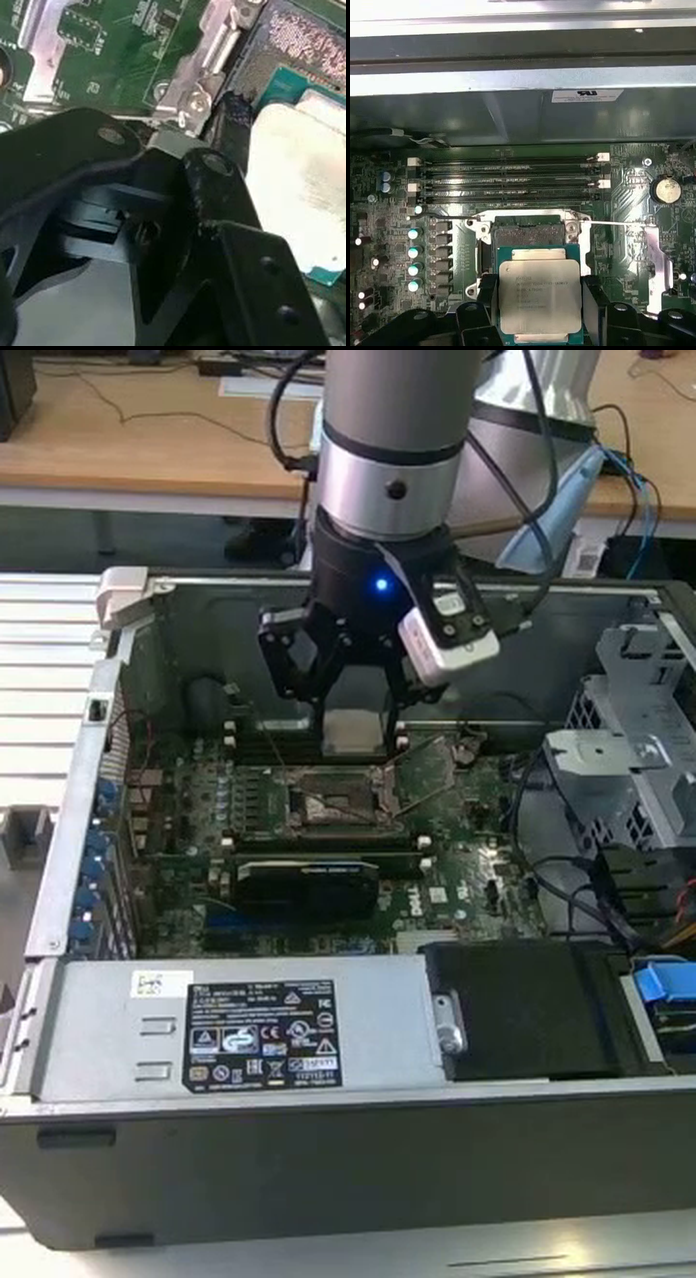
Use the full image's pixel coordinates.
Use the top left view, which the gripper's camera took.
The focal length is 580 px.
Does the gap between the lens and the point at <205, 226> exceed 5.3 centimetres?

Yes.

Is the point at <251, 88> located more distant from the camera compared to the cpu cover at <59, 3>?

Yes.

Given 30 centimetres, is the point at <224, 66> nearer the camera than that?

Yes.

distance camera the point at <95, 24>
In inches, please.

I'd estimate 8.7 inches.

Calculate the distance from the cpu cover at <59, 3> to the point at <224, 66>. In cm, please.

approx 6.8 centimetres

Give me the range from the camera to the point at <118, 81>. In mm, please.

Around 230 millimetres.

